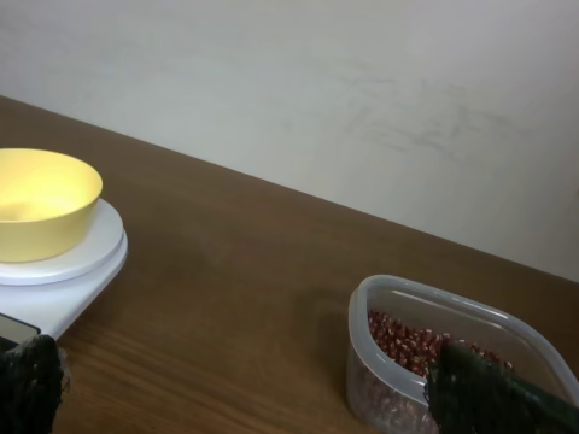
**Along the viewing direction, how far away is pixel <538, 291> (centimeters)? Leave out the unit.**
58

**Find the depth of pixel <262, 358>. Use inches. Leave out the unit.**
13

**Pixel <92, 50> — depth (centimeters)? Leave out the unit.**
58

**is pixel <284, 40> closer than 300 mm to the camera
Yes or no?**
No.

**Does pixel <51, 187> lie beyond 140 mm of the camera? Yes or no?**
Yes.

